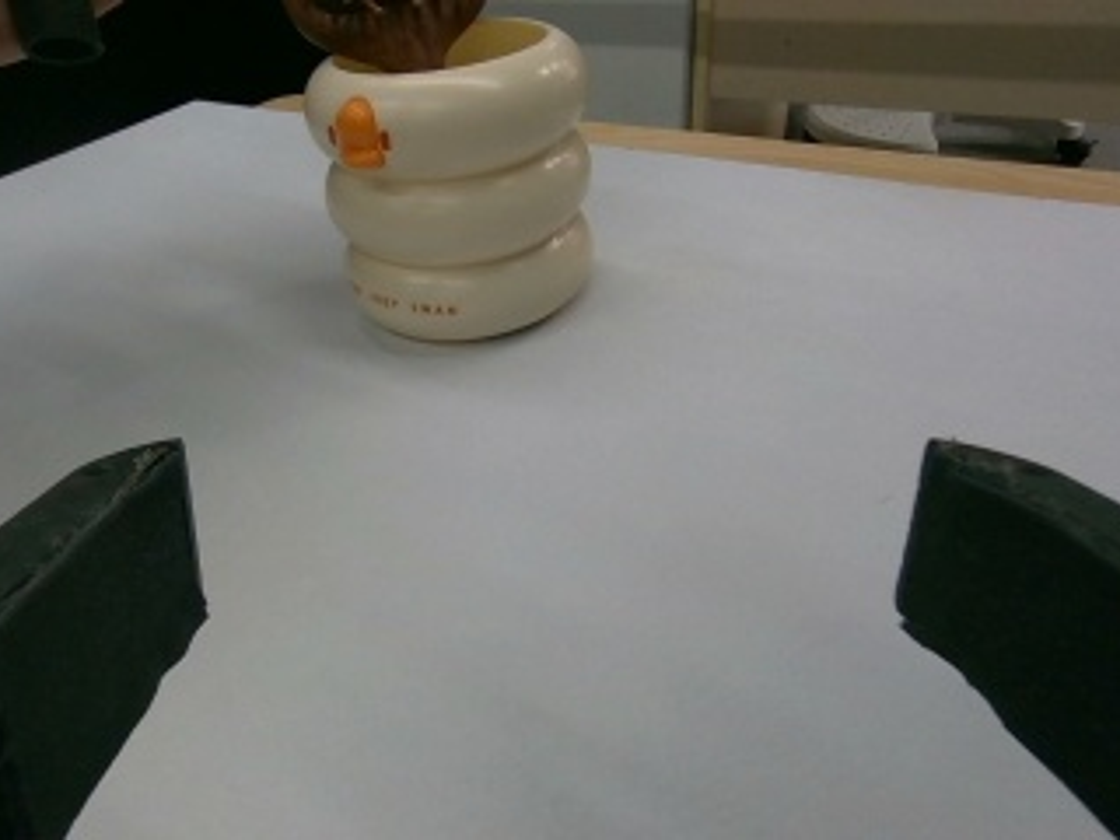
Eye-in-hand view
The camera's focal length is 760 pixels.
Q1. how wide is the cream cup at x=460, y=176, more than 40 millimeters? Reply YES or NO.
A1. YES

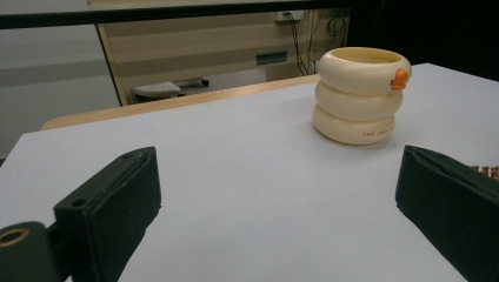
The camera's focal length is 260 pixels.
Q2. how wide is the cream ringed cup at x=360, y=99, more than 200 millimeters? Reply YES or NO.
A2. NO

